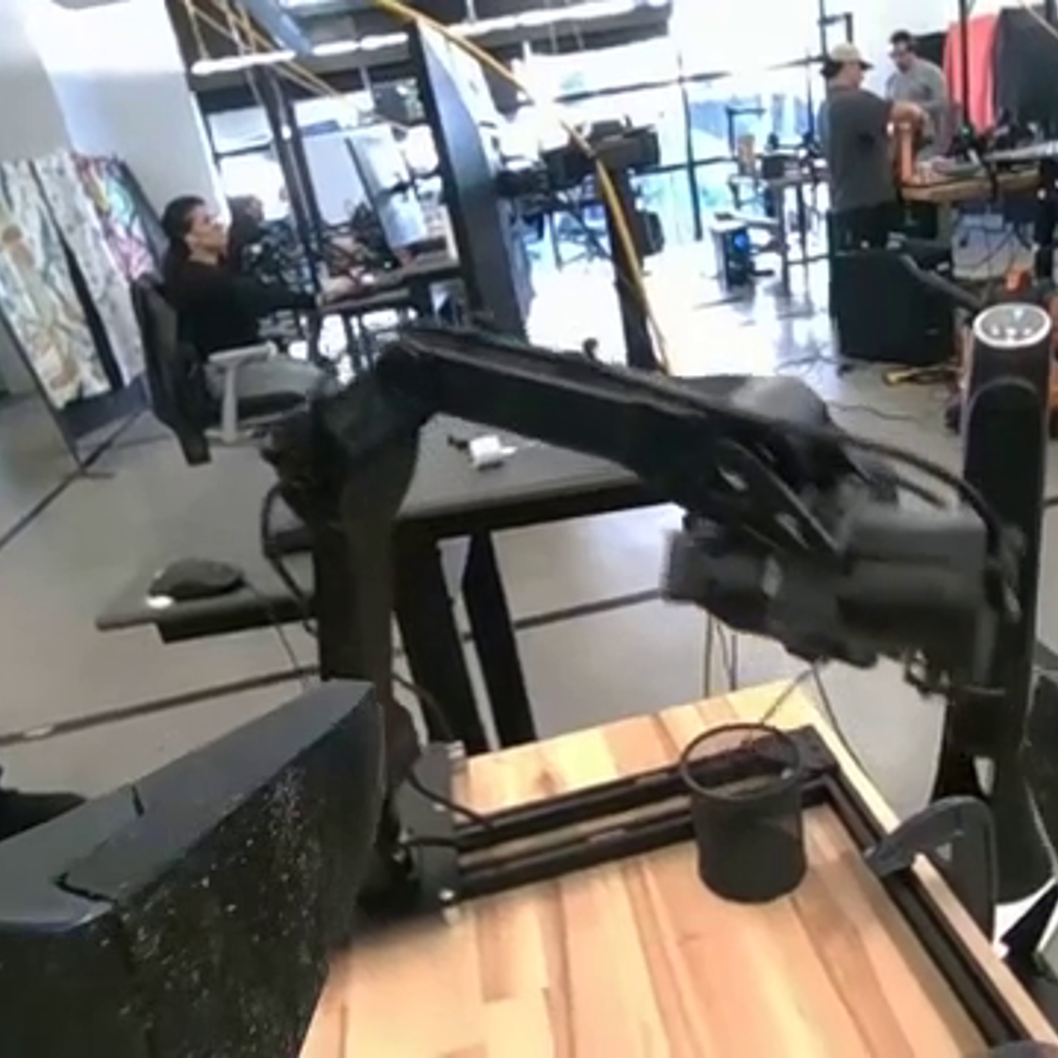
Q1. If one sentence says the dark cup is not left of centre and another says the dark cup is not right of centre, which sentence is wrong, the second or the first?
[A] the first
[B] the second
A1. B

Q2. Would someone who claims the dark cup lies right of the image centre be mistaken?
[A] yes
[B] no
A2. B

